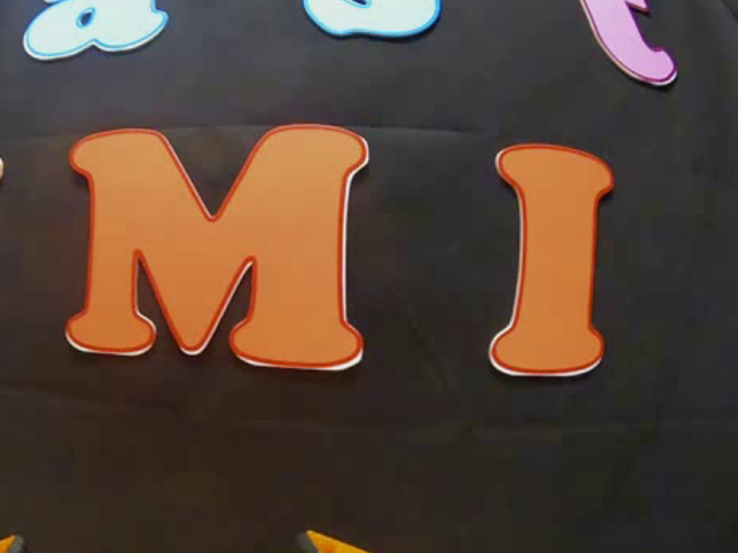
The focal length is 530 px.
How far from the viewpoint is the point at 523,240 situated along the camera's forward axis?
0.613 metres

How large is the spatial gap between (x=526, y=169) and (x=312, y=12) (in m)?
0.343

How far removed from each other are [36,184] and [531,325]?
0.650 metres

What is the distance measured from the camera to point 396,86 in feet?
1.971

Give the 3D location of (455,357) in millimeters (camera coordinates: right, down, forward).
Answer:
(107, 103, 602)

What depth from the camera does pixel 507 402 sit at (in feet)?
2.011

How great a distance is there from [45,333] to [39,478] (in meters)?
0.236

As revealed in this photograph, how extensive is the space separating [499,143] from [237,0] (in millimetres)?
387

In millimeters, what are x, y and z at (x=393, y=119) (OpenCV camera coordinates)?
(42, -208, 598)

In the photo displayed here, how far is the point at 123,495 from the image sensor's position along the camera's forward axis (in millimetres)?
551

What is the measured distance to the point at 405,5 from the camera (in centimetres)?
61.3

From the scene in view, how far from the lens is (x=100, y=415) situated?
0.548 meters

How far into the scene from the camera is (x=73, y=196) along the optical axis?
0.549 metres

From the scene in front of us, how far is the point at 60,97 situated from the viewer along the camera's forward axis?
0.550 m

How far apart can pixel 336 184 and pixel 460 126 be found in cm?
18.0

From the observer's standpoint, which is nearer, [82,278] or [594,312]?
[82,278]

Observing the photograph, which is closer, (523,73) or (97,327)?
(97,327)

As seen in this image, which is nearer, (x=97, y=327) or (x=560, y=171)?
(x=97, y=327)

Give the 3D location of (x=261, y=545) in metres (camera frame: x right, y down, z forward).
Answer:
(-0.109, 0.392, 0.575)

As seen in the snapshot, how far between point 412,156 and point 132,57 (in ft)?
1.240

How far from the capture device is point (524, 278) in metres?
0.613
